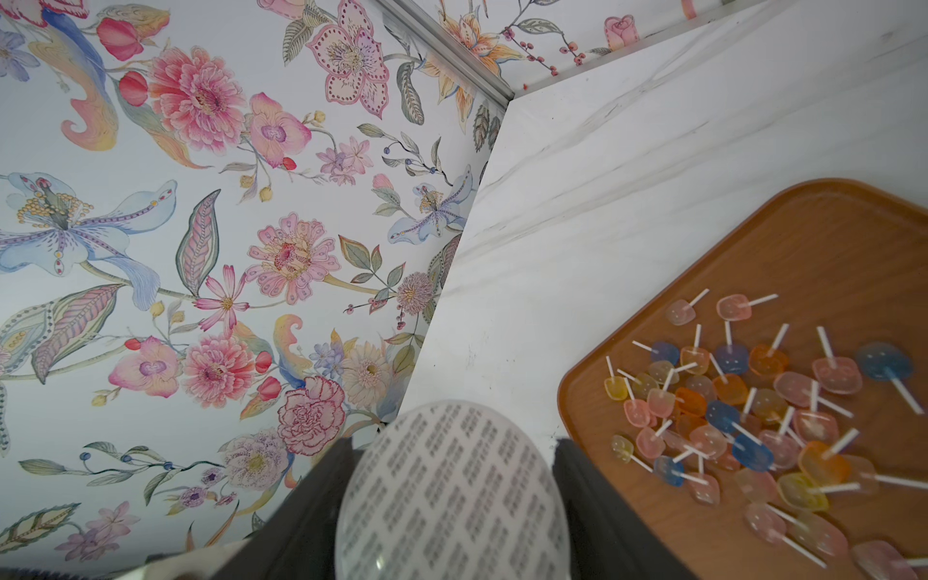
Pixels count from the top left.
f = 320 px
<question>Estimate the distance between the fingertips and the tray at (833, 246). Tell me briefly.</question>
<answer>approx 12.9 inches</answer>
